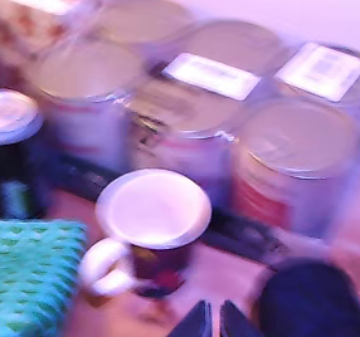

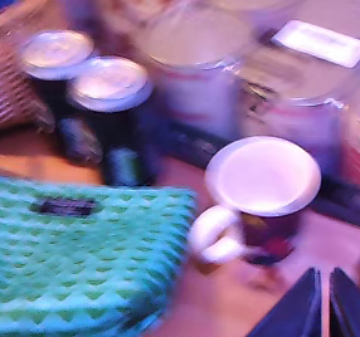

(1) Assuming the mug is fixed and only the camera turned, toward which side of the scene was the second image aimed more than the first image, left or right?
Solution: Left.
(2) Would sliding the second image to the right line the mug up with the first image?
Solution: No.
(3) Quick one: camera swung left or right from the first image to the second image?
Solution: Left.
